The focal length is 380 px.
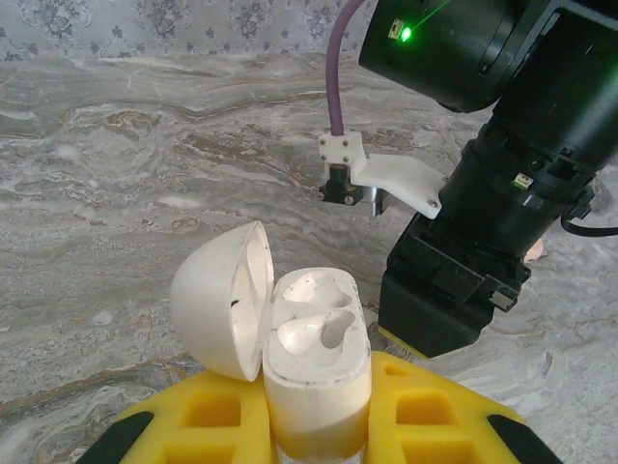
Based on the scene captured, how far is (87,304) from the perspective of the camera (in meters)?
0.24

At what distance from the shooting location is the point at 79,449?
19.2cm

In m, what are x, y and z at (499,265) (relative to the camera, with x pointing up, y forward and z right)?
(-0.017, 0.193, 0.095)

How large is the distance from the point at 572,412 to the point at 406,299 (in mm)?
174

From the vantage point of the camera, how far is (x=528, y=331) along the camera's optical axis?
0.31 m

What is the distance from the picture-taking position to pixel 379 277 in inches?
12.34

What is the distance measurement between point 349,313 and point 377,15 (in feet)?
0.43

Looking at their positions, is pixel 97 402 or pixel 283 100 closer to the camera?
pixel 97 402

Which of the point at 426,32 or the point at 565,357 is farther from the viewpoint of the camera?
the point at 565,357

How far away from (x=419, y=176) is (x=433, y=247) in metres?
0.06

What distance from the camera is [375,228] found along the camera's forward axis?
351mm

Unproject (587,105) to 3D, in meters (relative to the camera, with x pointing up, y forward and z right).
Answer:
(0.051, 0.151, 0.110)

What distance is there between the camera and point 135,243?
28.2 cm

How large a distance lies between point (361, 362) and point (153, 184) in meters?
0.30

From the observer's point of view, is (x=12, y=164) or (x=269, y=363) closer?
(x=269, y=363)

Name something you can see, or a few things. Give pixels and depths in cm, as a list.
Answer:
- white charging case [319, 340]: 7.5 cm

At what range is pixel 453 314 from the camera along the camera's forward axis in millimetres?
204

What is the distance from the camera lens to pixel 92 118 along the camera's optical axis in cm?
36.4
